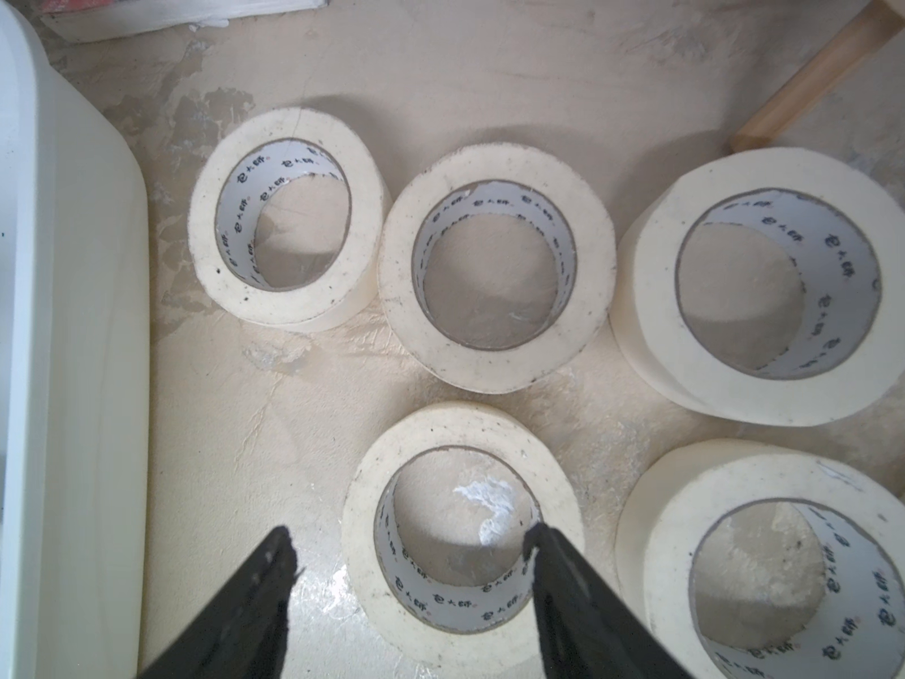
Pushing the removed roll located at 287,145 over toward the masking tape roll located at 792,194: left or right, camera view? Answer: right
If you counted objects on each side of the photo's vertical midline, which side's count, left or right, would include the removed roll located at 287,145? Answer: left
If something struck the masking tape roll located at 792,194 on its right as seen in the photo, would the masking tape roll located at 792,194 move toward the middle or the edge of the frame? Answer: the middle
